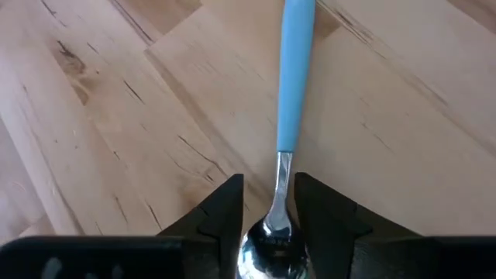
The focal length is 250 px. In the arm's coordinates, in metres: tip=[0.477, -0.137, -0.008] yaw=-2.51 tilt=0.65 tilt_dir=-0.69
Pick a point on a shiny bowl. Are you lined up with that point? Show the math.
Shiny bowl: at (270, 247)
Where the gripper would land, going straight down: (272, 185)
Error right in the picture ≈ -0.001 m
Error up in the picture ≈ -0.024 m
Picture right, in the arm's axes = (cos(yaw), sin(yaw)) = (cos(-2.51), sin(-2.51)) = (-0.807, -0.590)
Picture up, in the arm's axes = (-sin(yaw), cos(yaw)) = (0.590, -0.807)
Move = error right × picture right + error up × picture up = -0.001 × (-0.807, -0.590) + (-0.024) × (0.590, -0.807) = (-0.013, 0.020) m
Target = tip + move = (0.477, -0.137) + (-0.013, 0.020) = (0.464, -0.117) m
Distance to move = √((-0.013)² + 0.020²) = 0.024 m
Lined up (within 0.02 m)? 0.024 ≥ 0.02, so no
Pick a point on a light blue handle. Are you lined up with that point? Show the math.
Light blue handle: at (295, 70)
Where the gripper would land, going straight down: (272, 185)
Error right in the picture ≈ 0.012 m
Error up in the picture ≈ 0.044 m
Picture right, in the arm's axes = (cos(yaw), sin(yaw)) = (cos(-2.51), sin(-2.51)) = (-0.807, -0.590)
Picture up, in the arm's axes = (-sin(yaw), cos(yaw)) = (0.590, -0.807)
Move = error right × picture right + error up × picture up = 0.012 × (-0.807, -0.590) + 0.044 × (0.590, -0.807) = (0.016, -0.043) m
Target = tip + move = (0.477, -0.137) + (0.016, -0.043) = (0.493, -0.180) m
Distance to move = √(0.016² + (-0.043)²) = 0.046 m
Lined up (within 0.02 m)? 0.046 ≥ 0.02, so no
